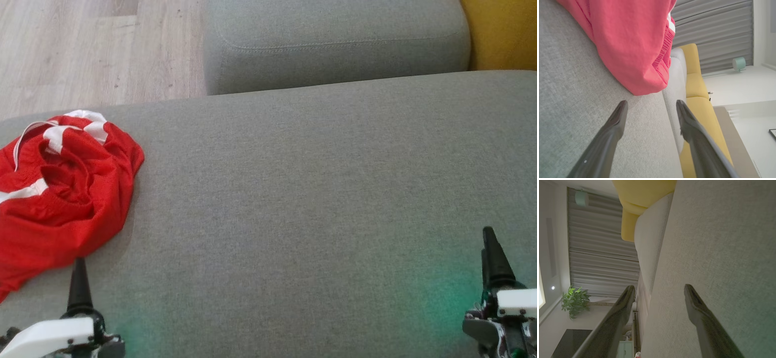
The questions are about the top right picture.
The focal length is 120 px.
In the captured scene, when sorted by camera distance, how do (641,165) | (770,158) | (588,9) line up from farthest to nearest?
1. (770,158)
2. (641,165)
3. (588,9)

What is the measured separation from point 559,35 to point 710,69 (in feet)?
12.928

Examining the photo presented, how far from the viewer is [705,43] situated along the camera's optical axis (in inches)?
134.17

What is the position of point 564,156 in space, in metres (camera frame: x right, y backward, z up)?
(-0.078, -0.092, -0.057)

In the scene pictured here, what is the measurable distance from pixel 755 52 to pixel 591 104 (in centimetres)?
420.8

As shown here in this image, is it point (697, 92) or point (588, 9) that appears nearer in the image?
point (588, 9)

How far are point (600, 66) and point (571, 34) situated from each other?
0.142 feet

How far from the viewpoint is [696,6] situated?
3128 mm

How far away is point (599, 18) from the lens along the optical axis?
0.353 feet

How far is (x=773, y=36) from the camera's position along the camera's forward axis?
287.8 cm

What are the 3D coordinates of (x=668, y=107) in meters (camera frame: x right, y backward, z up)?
(0.064, -0.688, -0.107)

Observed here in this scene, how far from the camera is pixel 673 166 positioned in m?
0.368

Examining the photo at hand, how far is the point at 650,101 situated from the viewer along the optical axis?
27.6 cm

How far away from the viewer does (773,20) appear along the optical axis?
108.67 inches

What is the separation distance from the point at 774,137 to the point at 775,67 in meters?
2.087

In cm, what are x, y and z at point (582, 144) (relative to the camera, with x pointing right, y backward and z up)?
(-7.2, -10.8, -5.3)

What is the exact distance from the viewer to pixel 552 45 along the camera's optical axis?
0.097 metres

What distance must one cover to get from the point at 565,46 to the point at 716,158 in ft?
0.476

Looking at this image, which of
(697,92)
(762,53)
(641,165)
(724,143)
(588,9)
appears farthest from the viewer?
(762,53)

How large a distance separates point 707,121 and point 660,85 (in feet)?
3.890

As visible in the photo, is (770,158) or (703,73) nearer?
(770,158)

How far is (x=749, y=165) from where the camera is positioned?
102.1 cm
